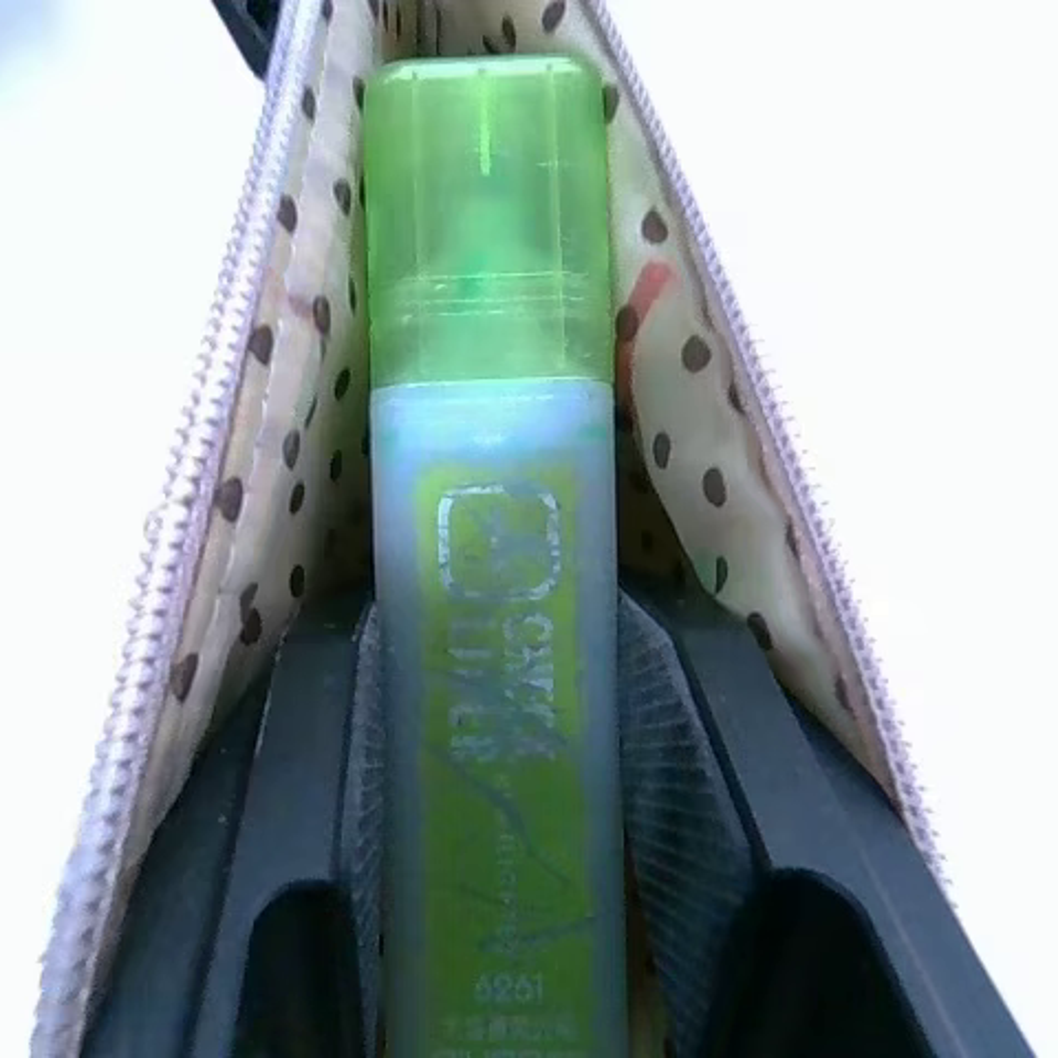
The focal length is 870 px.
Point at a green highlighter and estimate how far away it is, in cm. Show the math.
Location: (488, 148)
Edge pixels: (376, 562), (614, 556)
Span in the image = √((614 - 376)² + (562 - 556)²) = 238 px
Actual span ≈ 2.2 cm
Distance = focal length × actual span / span in the image = 870 × 2.2 / 238 = 8.0 cm
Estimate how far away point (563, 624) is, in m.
0.078
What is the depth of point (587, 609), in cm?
7.9
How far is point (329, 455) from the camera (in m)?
0.087
